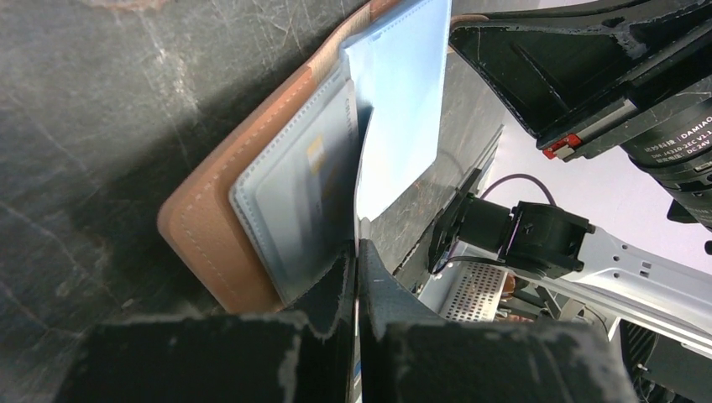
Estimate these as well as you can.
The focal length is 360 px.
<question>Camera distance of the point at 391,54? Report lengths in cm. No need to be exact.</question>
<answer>14 cm.</answer>
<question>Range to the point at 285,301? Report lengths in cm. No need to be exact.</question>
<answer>12 cm.</answer>
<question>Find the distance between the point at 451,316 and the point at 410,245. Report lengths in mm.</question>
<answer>512 mm.</answer>
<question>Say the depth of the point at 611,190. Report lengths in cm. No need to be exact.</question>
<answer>67 cm.</answer>
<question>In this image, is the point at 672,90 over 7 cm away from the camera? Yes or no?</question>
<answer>Yes.</answer>
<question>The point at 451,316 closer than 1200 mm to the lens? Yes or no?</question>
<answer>Yes.</answer>
